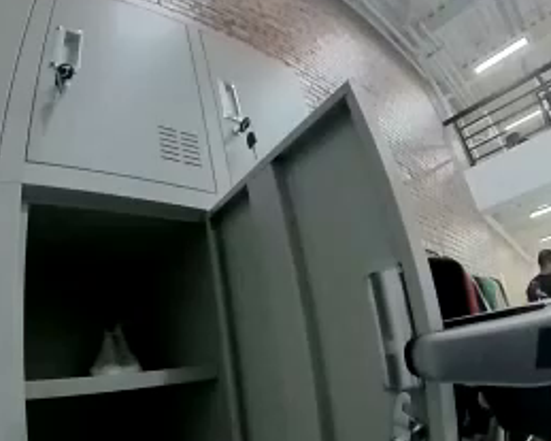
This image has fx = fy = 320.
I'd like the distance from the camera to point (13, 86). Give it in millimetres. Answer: 315 mm
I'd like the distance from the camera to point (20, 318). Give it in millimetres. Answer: 225 mm
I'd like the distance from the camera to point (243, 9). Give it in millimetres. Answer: 1888 mm
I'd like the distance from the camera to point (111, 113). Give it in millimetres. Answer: 399 mm
